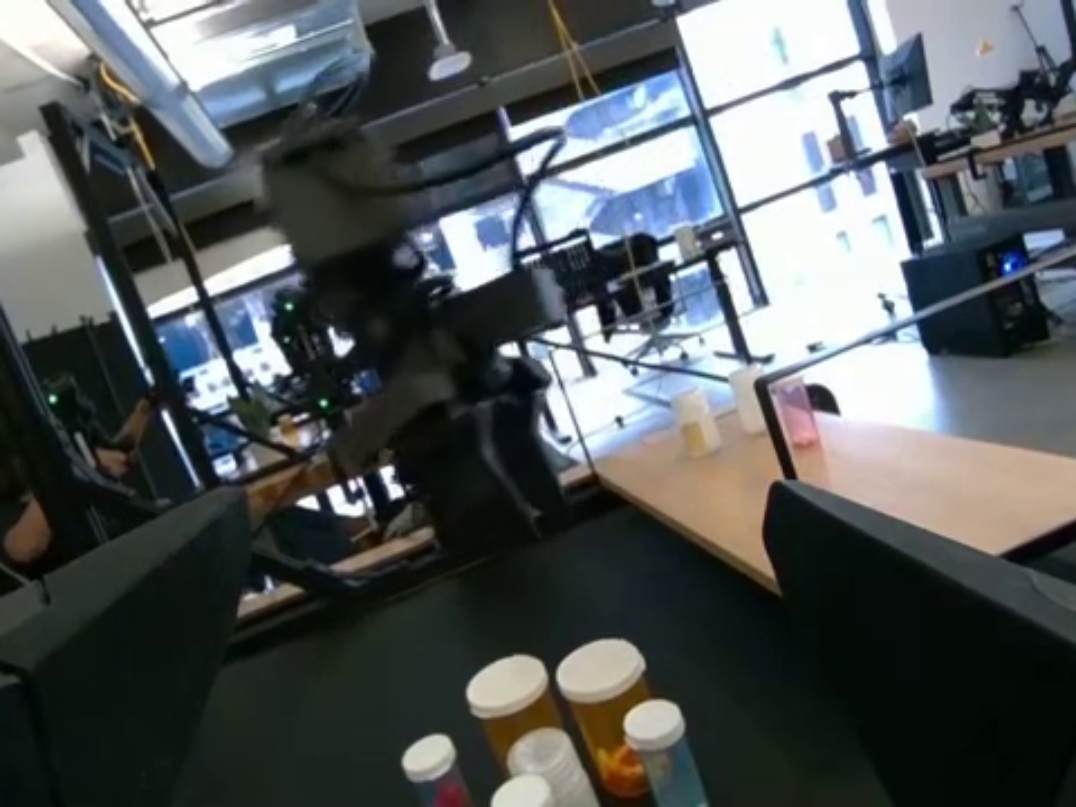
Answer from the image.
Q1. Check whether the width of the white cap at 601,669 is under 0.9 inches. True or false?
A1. False

